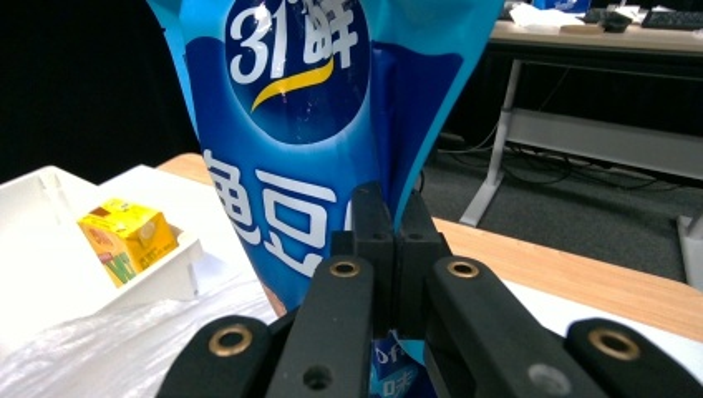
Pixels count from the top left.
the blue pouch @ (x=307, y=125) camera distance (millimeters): 125
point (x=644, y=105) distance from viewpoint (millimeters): 1293
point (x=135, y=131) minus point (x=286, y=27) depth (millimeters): 1115
